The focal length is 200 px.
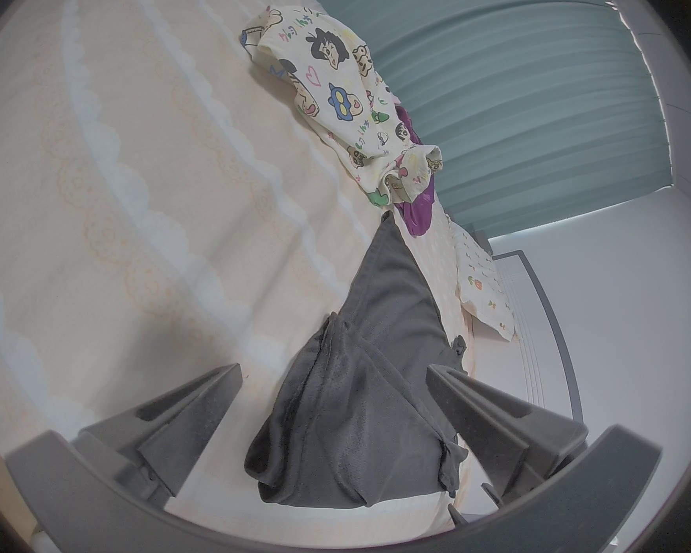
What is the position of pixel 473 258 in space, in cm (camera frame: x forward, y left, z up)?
(98.9, -68.3, 9.2)

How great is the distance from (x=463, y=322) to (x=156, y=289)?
938 mm

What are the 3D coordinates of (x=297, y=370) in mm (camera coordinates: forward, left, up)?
(113, 28, -56)

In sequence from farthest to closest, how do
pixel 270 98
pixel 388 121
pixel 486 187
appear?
pixel 486 187
pixel 388 121
pixel 270 98

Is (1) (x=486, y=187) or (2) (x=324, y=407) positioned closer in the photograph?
(2) (x=324, y=407)

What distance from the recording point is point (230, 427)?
73 mm

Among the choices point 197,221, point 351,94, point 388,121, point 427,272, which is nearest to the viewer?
point 197,221

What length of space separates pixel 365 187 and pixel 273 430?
0.25 meters

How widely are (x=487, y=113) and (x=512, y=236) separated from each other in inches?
36.91

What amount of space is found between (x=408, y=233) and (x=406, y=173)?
14.1 centimetres

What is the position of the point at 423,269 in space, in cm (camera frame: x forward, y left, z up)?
(39.0, -15.3, 1.4)

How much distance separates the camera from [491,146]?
1.08 m

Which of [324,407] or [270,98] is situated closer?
[324,407]

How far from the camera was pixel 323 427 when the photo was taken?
0.368 ft

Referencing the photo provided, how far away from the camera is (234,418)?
0.251 feet

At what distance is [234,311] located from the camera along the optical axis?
3.58 inches

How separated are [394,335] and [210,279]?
0.608 ft

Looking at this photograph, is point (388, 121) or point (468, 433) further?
point (388, 121)

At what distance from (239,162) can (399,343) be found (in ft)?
0.74

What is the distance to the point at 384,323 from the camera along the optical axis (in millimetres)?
204

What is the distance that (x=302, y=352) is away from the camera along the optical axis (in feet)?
0.39

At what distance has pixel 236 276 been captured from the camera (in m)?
0.10

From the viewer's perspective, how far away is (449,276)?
2.230 feet
